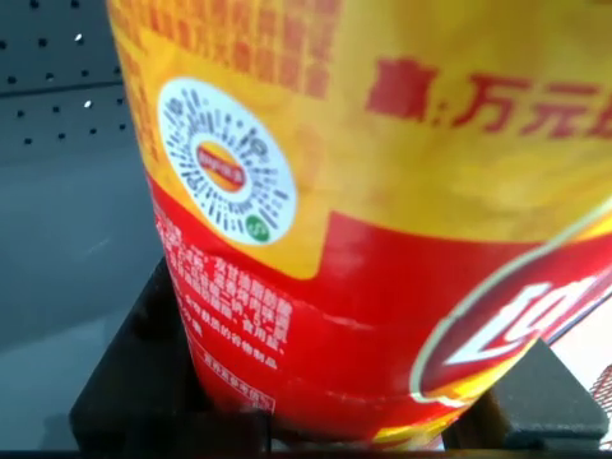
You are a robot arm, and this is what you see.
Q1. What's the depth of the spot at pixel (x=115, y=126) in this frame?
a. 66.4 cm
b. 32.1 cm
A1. b

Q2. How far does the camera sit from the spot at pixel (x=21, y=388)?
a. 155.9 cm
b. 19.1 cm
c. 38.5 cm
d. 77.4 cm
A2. b

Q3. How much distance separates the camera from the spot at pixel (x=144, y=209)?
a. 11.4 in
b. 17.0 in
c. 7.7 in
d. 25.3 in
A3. a

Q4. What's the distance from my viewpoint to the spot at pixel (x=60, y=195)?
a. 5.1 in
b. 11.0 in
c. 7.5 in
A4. b

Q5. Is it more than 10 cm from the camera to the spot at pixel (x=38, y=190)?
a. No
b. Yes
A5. b

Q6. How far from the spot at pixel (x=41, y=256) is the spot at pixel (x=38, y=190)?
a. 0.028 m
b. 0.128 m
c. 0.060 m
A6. c

